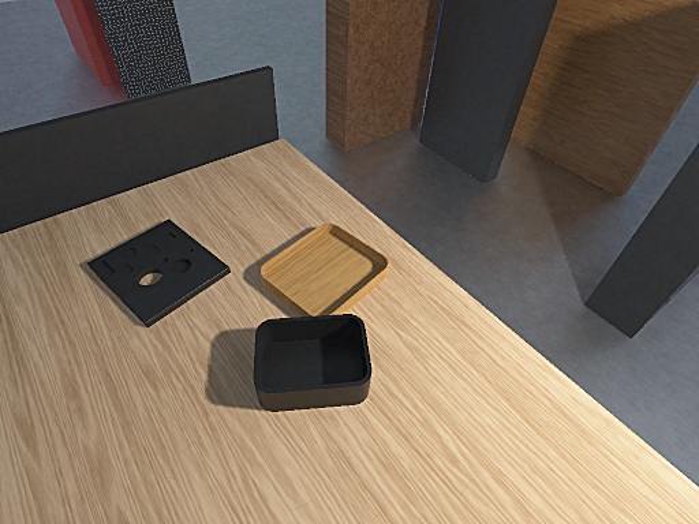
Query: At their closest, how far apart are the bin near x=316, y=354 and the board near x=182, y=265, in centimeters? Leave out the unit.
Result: 16.6
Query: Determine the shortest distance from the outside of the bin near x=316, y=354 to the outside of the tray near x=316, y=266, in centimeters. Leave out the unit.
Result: 1.7
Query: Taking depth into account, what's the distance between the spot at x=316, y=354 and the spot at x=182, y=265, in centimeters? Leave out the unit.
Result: 31.9
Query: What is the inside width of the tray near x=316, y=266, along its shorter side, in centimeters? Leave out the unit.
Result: 16.6
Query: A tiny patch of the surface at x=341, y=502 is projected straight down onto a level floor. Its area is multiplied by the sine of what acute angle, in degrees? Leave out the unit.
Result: 90
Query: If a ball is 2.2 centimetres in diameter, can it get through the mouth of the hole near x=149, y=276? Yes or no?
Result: Yes
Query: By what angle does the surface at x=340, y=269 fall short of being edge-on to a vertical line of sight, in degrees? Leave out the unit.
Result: 90
